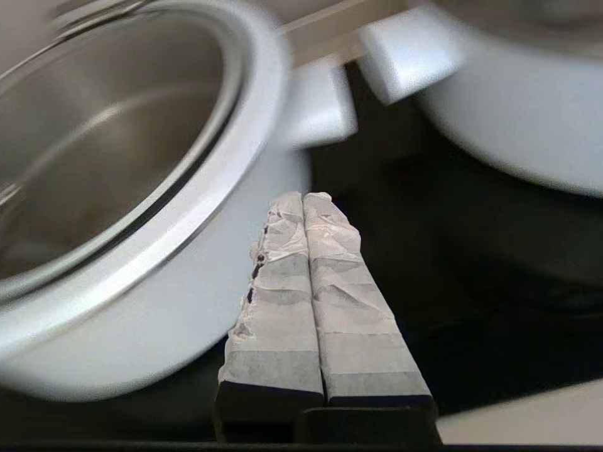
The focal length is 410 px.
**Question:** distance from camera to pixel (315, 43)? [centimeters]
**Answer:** Close to 49 cm.

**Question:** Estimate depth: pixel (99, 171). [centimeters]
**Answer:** Estimated at 39 cm.

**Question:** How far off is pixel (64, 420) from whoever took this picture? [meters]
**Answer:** About 0.28 m.

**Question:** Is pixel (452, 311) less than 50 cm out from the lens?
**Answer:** Yes

